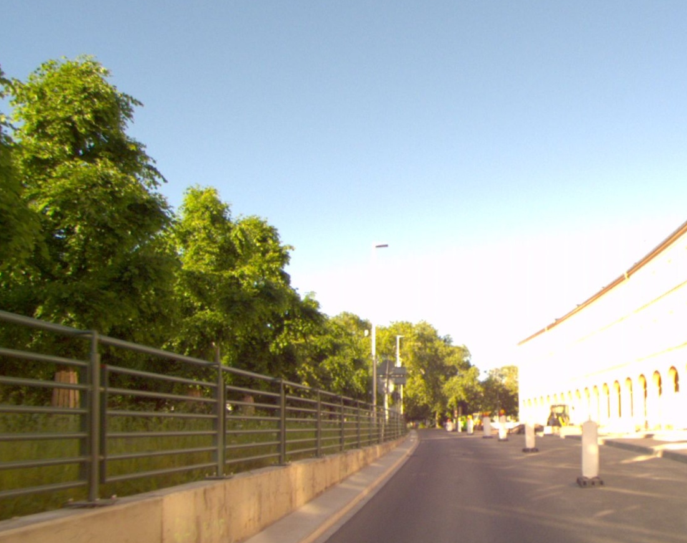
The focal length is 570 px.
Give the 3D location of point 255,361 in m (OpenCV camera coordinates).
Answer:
(-4.07, 4.52, 29.35)

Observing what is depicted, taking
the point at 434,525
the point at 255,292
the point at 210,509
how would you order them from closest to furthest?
the point at 210,509 → the point at 434,525 → the point at 255,292

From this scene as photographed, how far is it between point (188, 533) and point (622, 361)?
49351 millimetres

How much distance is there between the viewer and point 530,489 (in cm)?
974

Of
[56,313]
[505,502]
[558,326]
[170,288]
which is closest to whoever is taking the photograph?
[505,502]

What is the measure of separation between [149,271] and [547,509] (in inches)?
448

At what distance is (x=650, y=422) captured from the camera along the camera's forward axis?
39436 mm

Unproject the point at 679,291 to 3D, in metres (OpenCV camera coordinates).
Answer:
(23.03, 0.81, 35.82)

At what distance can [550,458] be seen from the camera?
1508 centimetres

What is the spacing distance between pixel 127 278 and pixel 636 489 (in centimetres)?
1216

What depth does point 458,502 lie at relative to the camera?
8970 millimetres

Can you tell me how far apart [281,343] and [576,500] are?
74.4 ft

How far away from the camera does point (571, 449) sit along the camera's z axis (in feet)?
58.6

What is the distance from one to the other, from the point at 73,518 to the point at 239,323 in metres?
17.4

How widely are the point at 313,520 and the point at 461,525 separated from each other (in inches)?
81.7

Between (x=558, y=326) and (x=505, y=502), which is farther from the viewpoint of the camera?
(x=558, y=326)

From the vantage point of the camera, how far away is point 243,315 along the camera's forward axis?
71.9 ft

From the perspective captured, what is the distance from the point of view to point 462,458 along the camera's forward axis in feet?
54.9

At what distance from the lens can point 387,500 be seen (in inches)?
379

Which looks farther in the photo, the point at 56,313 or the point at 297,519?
the point at 56,313

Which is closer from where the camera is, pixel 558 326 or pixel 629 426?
pixel 629 426

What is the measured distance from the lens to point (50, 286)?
1661 cm

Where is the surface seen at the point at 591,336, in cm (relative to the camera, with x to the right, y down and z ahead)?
(2606, 624, 5612)
